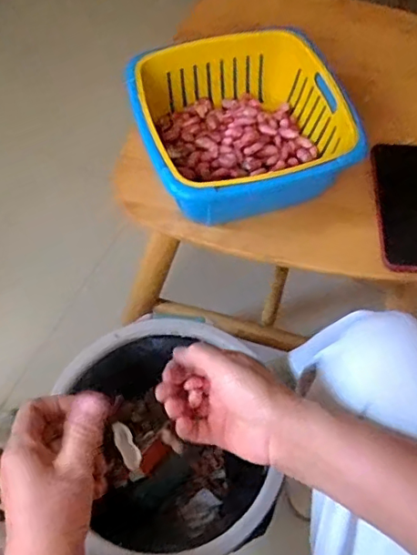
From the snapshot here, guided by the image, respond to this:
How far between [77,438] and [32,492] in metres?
0.04

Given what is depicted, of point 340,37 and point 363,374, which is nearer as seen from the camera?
point 363,374

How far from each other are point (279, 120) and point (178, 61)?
0.405 ft

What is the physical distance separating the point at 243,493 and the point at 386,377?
382 millimetres

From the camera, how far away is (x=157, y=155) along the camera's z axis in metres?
0.48

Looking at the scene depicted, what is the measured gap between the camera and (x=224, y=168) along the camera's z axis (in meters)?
0.53

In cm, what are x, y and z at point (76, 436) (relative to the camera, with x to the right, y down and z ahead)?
(-9.0, 10.8, 35.8)

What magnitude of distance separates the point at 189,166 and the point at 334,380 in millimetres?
257

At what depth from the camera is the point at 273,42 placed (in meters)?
0.57

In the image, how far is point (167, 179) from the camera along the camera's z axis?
470 mm

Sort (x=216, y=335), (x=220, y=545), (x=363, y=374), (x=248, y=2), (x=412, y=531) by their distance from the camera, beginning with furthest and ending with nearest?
(x=248, y=2) → (x=216, y=335) → (x=220, y=545) → (x=363, y=374) → (x=412, y=531)

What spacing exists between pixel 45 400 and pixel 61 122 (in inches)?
38.51

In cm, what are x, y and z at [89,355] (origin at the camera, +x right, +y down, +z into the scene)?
(-13.7, 9.0, 61.3)

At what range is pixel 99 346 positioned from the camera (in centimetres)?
61.7

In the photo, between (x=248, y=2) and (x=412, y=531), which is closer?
(x=412, y=531)

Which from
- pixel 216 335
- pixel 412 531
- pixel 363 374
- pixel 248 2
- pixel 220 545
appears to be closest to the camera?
pixel 412 531

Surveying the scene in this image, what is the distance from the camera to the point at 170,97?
58.5 centimetres

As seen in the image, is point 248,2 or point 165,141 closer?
point 165,141

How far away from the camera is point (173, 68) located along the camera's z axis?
0.57 metres

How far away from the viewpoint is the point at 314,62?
54.8 centimetres

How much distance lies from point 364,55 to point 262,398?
1.596 feet

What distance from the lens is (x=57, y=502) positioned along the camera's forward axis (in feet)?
1.08

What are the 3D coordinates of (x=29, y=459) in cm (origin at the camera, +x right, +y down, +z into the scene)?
(-11.7, 12.0, 34.7)
